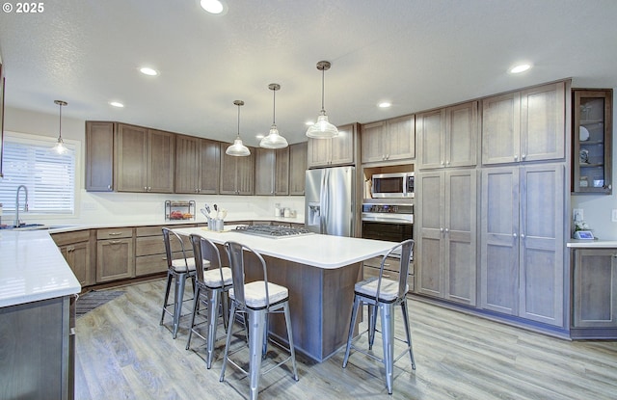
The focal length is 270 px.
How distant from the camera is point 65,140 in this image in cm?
402

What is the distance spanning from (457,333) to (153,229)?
436 centimetres

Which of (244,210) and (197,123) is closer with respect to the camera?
(197,123)

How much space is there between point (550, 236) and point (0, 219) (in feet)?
20.0

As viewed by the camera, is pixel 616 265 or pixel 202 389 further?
pixel 616 265

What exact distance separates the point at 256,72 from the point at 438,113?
7.51 feet

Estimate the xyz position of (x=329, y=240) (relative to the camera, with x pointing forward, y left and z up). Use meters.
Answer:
(2.57, -0.19, -0.38)

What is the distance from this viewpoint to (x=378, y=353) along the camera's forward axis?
2275 millimetres

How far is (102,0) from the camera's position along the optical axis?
65.2 inches

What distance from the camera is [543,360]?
2240 millimetres

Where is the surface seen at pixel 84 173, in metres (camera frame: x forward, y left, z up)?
(4.20, 3.42, 0.40)

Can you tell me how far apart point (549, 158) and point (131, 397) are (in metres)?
4.01

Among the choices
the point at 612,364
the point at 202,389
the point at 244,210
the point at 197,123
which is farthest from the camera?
the point at 244,210

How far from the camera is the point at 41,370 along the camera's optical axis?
42.2 inches

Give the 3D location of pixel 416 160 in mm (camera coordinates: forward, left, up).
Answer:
(3635, -1434, 523)

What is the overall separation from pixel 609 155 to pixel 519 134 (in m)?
0.96

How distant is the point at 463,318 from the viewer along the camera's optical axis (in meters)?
3.07

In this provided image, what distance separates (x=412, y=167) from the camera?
148 inches

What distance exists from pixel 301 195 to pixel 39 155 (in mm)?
4028

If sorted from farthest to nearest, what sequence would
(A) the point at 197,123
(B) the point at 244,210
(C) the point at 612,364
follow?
1. (B) the point at 244,210
2. (A) the point at 197,123
3. (C) the point at 612,364

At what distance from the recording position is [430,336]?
261cm

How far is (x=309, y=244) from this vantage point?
229 centimetres

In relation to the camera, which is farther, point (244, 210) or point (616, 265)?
point (244, 210)
